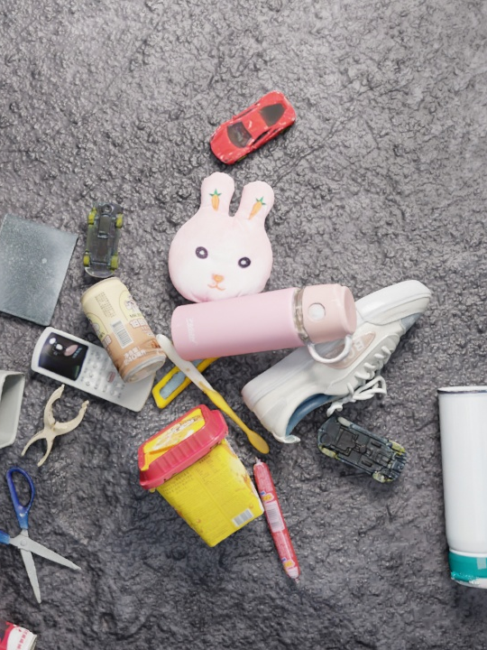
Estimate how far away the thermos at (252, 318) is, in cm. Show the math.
Edge pixels: (171, 332), (355, 310)
Actual size parallel to the image plane ≈ 20.6 cm
Size in the image = √((355 − 171)² + (332 − 310)²) = 185 px
Focal length ≈ 830 px
Depth = focal length × actual size ÷ size in the image = 830 × 20.6 ÷ 185 = 92.4 cm
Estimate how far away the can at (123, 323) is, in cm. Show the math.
Edge pixels: (95, 283), (150, 376)
Actual size parallel to the image plane ≈ 12.7 cm
Size in the image = √((150 − 95)² + (376 − 283)²) = 108 px
Depth = focal length × actual size ÷ size in the image = 830 × 12.7 ÷ 108 = 97.6 cm
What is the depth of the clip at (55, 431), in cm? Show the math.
Edge pixels: (64, 385), (20, 456)
Actual size parallel to the image plane ≈ 10.0 cm
Size in the image = √((64 − 20)² + (456 − 385)²) = 84 px
Depth = focal length × actual size ÷ size in the image = 830 × 10.0 ÷ 84 = 98.8 cm
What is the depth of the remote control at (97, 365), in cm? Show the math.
Edge pixels: (34, 346), (150, 393)
Actual size parallel to the image plane ≈ 15.2 cm
Size in the image = √((150 − 34)² + (393 − 346)²) = 125 px
Depth = focal length × actual size ÷ size in the image = 830 × 15.2 ÷ 125 = 100.9 cm
